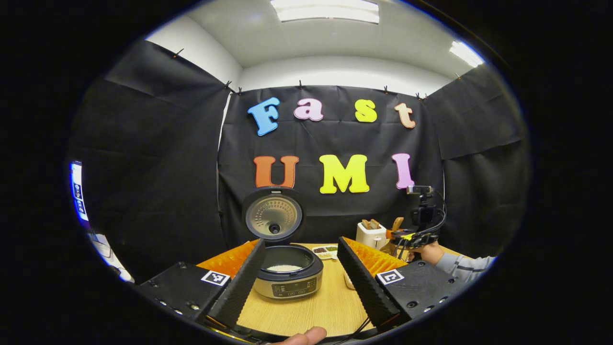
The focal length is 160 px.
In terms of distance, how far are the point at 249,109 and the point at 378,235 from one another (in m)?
1.243

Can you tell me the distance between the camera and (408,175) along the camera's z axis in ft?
2.865

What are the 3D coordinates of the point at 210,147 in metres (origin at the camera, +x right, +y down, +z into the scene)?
(-0.648, -0.201, 0.887)

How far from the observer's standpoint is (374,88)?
1113mm

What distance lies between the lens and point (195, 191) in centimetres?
75.6

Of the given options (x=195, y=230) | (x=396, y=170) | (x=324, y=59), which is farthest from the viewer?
(x=324, y=59)

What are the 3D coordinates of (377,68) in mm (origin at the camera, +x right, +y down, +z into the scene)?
(824, -1363, 1185)

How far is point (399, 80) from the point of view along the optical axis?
1.157 m

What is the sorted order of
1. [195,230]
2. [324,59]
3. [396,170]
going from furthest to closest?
[324,59], [396,170], [195,230]

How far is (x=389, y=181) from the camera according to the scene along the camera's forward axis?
35.15 inches

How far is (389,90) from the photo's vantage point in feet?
3.612

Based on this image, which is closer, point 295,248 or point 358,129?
point 295,248

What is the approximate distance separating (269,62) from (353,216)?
2126mm

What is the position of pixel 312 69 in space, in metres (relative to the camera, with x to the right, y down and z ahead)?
(0.074, -1.226, 1.229)

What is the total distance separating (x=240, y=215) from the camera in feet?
3.049

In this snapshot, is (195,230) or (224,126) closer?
(195,230)

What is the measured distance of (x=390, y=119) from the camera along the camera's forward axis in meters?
0.983

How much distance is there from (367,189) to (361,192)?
4.3 cm

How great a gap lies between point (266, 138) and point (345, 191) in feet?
2.167

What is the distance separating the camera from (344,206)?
0.900m

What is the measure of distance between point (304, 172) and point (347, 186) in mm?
287

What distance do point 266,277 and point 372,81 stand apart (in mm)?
1750

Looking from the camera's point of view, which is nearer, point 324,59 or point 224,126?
point 224,126
